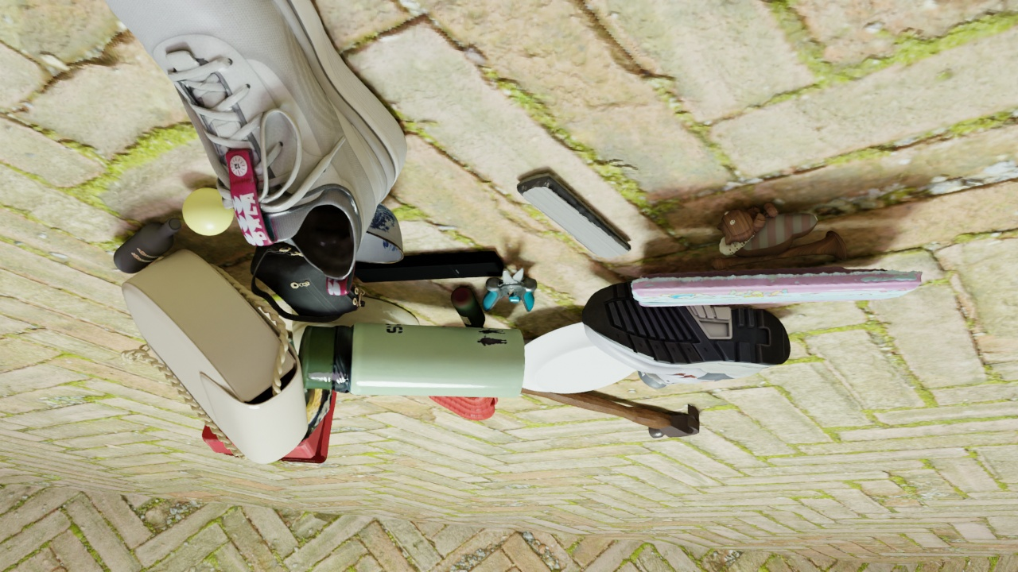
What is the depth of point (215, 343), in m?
0.670
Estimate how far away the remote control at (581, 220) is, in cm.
61.3
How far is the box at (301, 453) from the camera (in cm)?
105.2
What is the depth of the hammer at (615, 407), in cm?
108.2
